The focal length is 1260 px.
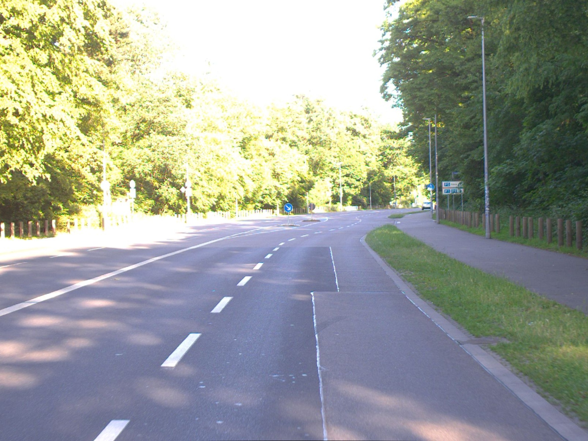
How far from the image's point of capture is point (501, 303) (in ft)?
61.3

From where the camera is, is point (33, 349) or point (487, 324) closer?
point (33, 349)

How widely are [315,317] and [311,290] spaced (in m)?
5.47

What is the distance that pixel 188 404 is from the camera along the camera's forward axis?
9.73 m

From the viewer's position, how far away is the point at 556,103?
146ft

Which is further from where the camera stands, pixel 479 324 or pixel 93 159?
pixel 93 159

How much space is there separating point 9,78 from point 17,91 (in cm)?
56

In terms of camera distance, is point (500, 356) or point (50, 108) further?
point (50, 108)

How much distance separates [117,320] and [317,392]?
6.96 meters

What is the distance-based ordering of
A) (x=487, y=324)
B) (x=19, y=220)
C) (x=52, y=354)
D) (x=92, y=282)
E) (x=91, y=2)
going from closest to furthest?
1. (x=52, y=354)
2. (x=487, y=324)
3. (x=92, y=282)
4. (x=91, y=2)
5. (x=19, y=220)

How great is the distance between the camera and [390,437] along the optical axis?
27.6ft

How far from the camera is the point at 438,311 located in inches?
738

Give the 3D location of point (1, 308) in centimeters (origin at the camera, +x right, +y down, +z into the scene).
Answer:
(-437, 130, 1886)

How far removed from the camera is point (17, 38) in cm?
5285

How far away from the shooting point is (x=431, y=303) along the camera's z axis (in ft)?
66.0

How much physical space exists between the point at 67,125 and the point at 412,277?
26.9 m

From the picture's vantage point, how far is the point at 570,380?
1092 cm

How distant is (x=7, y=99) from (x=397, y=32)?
27979 mm

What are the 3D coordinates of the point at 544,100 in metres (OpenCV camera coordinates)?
(9.40, -4.48, 47.20)

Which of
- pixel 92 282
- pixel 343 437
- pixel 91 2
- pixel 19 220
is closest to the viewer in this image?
pixel 343 437

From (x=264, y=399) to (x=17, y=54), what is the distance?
1733 inches

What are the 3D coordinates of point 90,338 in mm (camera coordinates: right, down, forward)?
(-2362, 1366, 14657)

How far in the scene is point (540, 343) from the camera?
45.2 ft
